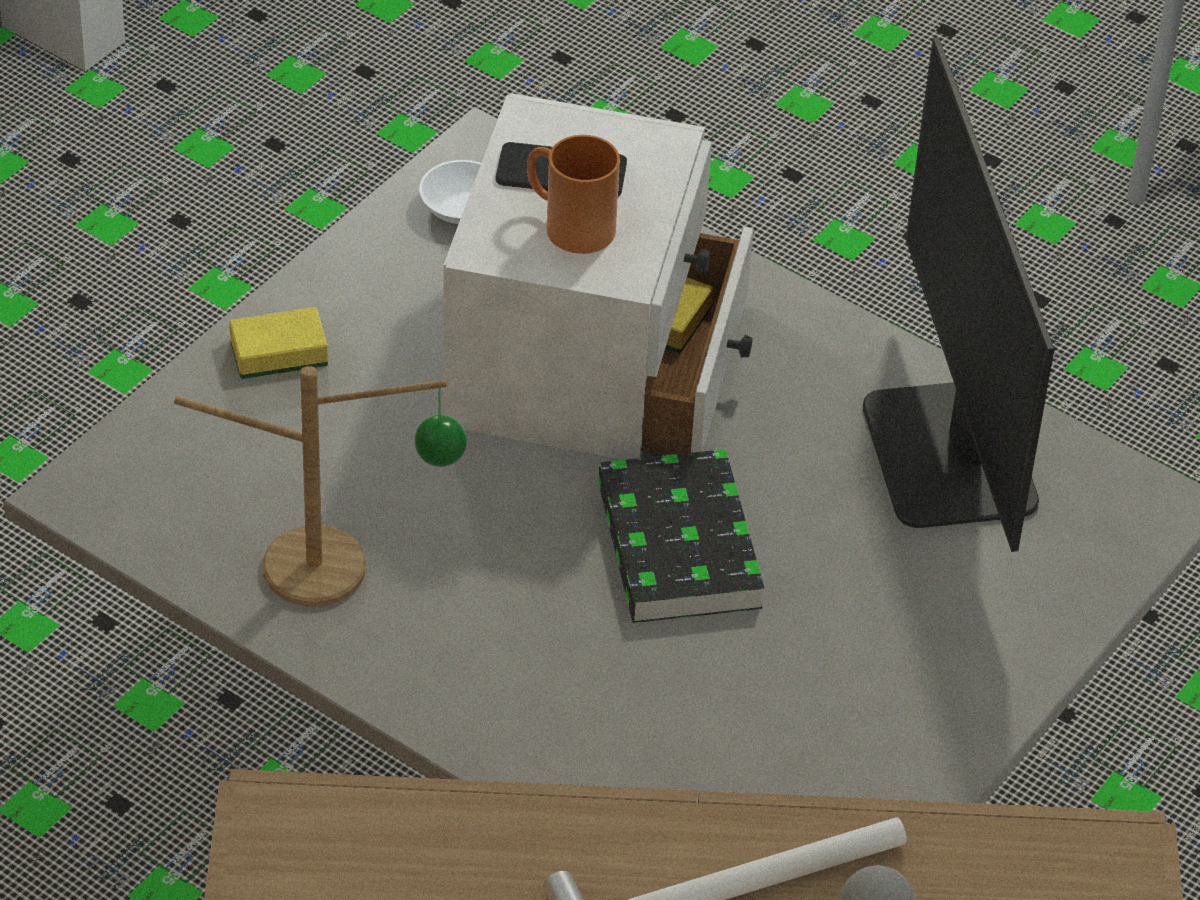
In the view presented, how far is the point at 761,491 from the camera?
4190 millimetres

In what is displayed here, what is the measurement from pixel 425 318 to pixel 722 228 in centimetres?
115.6

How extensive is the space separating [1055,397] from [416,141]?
1.074m

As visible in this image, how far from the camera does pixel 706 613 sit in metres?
4.056

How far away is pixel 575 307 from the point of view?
13.315 ft

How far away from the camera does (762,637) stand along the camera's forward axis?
4036mm

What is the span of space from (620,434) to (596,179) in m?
0.336

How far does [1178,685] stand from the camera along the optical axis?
4.849m

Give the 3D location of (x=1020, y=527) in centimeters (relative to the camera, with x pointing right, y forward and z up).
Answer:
(46.1, 396.2, -8.5)

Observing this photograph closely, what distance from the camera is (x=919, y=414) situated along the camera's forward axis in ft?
14.018

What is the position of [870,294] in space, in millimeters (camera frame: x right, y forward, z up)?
(401, 5353, 230)

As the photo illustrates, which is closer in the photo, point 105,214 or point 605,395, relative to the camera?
point 605,395

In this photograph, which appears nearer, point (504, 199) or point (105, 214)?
point (504, 199)

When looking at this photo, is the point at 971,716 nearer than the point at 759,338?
Yes

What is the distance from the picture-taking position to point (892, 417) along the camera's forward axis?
426.7 cm

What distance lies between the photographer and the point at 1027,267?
17.736ft

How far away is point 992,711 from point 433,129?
1.908 meters
